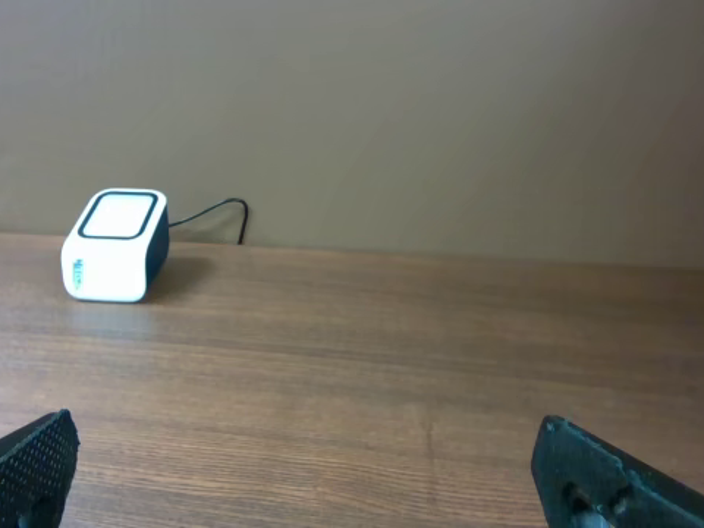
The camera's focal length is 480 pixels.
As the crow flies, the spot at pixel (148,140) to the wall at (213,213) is 12.1 cm.
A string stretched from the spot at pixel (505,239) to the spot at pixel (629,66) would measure 23.0 cm.
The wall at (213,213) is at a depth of 61.5 cm.
